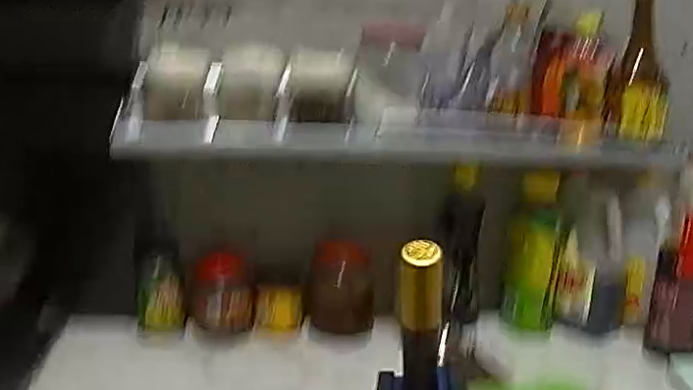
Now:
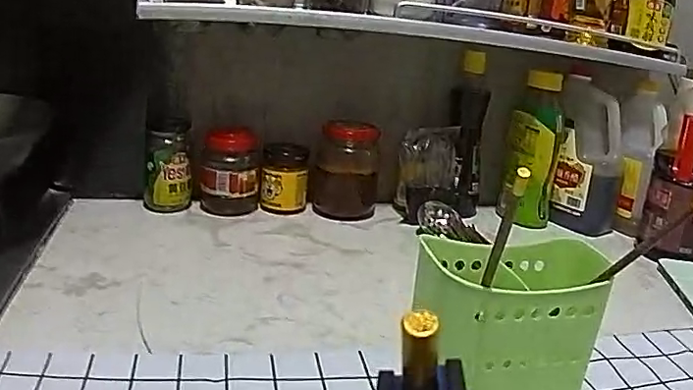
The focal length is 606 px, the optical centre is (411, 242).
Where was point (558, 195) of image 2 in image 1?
[560, 302]
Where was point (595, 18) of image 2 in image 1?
[588, 113]
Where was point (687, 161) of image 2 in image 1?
[692, 259]
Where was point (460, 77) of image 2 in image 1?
[452, 188]
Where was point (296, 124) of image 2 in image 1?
[288, 243]
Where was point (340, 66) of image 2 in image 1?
[329, 179]
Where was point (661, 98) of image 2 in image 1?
[662, 190]
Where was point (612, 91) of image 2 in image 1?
[610, 185]
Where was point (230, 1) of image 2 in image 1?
[210, 119]
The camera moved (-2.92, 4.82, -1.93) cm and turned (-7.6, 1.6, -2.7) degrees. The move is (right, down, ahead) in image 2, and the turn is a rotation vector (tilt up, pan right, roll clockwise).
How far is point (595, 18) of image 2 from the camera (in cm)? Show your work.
Match in image 1: (588, 113)
Lens distortion: too large to triangulate
Estimated depth ≈ 81.7 cm
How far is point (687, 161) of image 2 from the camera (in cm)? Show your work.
Match in image 1: (692, 259)
Lens distortion: too large to triangulate
Estimated depth ≈ 79.7 cm
